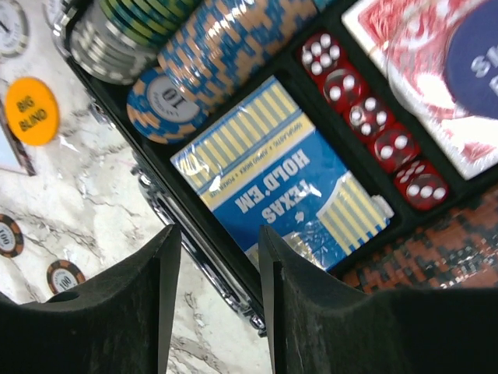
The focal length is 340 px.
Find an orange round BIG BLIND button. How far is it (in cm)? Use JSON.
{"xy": [30, 103], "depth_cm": 24.4}
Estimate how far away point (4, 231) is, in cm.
28.8
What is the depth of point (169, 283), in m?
0.117
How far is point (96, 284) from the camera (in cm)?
8.2
